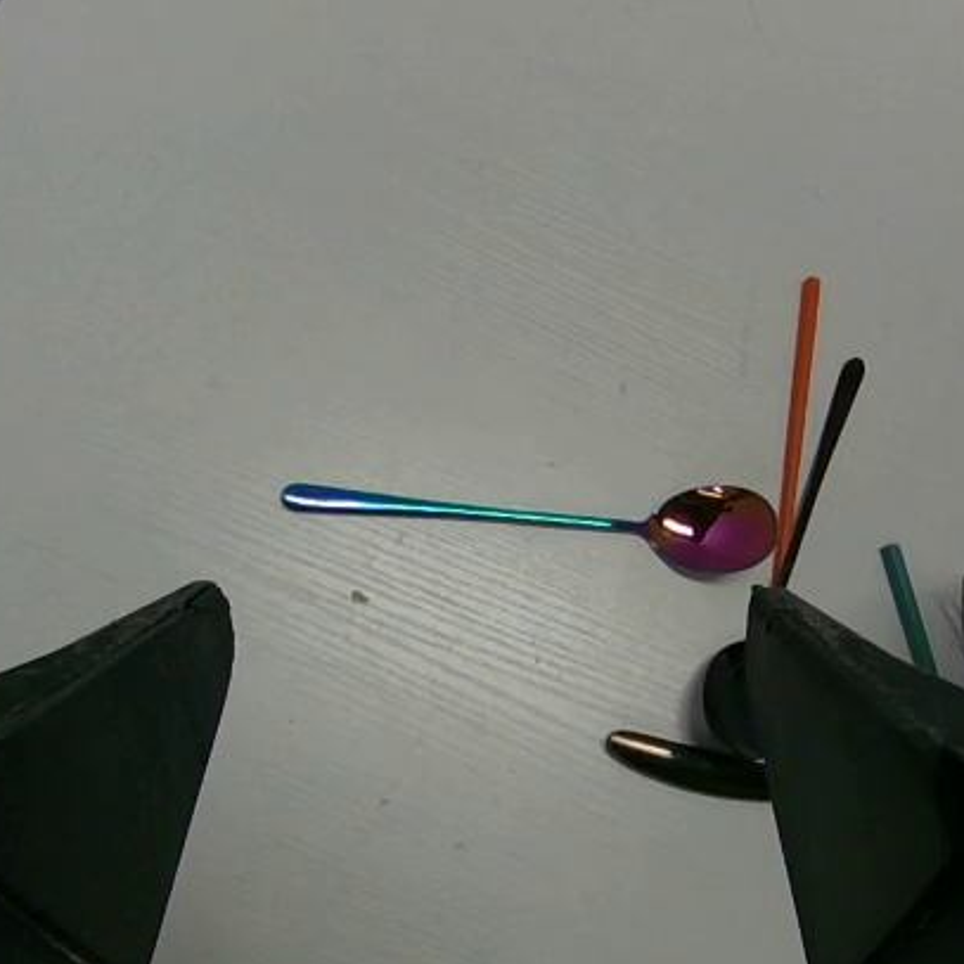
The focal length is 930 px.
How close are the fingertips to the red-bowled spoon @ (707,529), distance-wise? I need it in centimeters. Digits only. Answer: 26.0
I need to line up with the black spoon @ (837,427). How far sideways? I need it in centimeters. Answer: right 15.9
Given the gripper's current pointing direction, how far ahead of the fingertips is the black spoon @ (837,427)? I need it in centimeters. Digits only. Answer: 23.3
